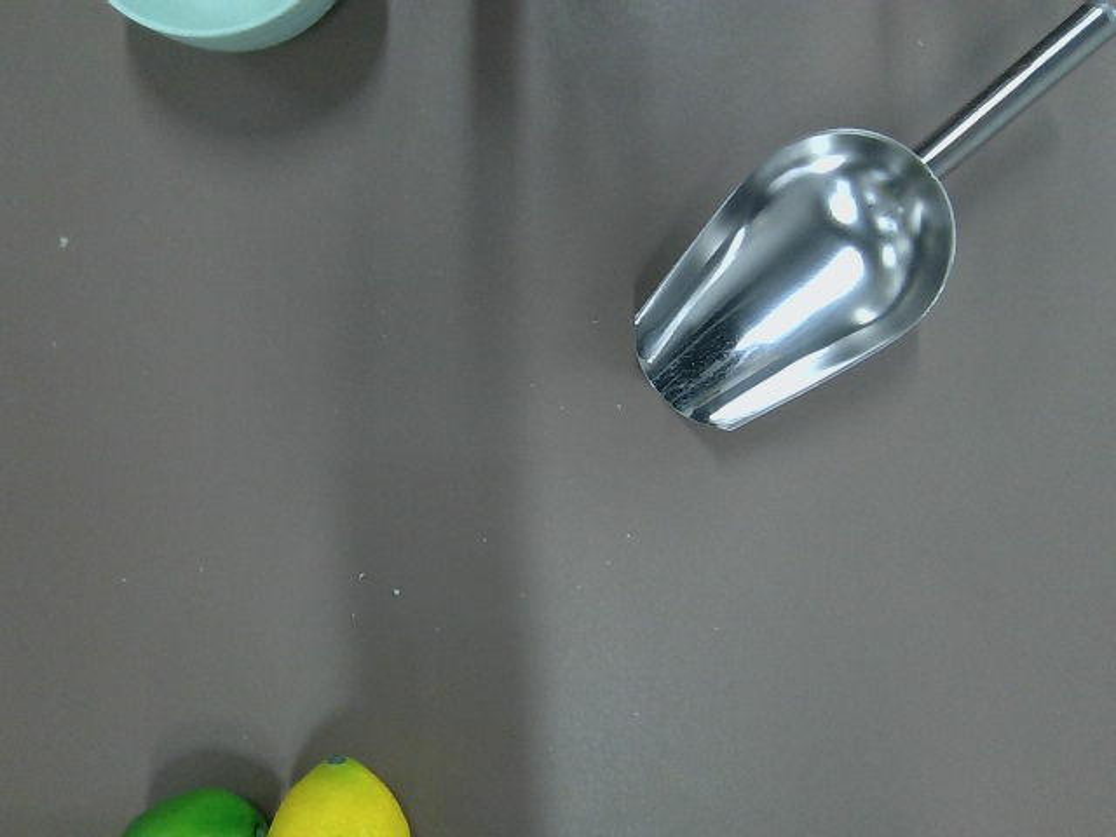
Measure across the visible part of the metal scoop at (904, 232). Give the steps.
Real size: about 8.1 cm
Opposite edges: (845, 130), (939, 293)
Apparent size = sqrt((939 - 845)^2 + (293 - 130)^2) = 188 px
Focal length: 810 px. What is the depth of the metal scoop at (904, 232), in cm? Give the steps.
Depth = focal length * real size / apparent size = 810 * 8.1 / 188 = 34.9 cm
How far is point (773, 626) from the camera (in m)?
0.39
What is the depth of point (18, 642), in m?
0.41
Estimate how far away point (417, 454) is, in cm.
40.2
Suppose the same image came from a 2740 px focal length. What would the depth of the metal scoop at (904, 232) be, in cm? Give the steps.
Depth = focal length * real size / apparent size = 2740 * 8.1 / 188 = 118.1 cm
